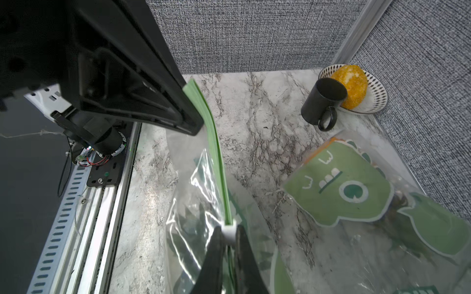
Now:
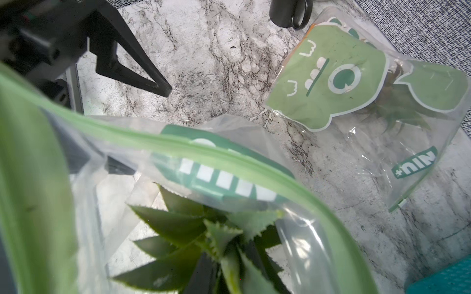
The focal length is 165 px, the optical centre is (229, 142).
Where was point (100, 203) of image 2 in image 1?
[123, 225]
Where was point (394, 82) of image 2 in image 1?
[398, 210]
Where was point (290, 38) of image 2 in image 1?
[315, 134]
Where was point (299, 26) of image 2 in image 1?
[324, 128]
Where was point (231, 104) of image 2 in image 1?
[254, 174]
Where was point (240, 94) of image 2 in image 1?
[263, 168]
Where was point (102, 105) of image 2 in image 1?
[153, 142]
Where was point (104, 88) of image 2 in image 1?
[158, 129]
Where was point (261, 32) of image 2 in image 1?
[291, 122]
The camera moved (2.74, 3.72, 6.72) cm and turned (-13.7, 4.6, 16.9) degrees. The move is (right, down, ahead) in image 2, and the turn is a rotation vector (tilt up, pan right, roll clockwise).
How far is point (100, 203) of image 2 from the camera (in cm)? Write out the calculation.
In image 1: (123, 225)
Lens distortion: small, but non-square pixels can throw off triangulation
Depth ≈ 30.2 cm
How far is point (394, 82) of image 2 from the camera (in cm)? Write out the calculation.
In image 1: (398, 210)
Lens distortion: small, but non-square pixels can throw off triangulation
Depth ≈ 24.8 cm
